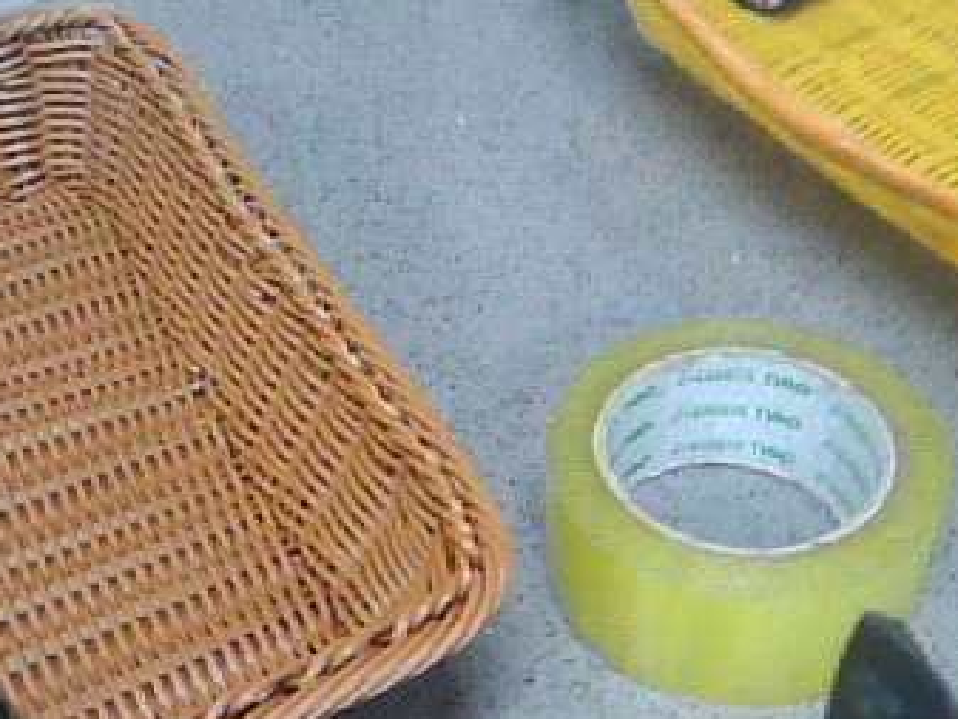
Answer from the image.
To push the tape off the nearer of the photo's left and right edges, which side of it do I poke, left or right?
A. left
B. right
A
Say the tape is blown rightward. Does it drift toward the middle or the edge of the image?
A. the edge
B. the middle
A
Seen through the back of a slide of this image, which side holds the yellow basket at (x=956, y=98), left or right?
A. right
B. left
B
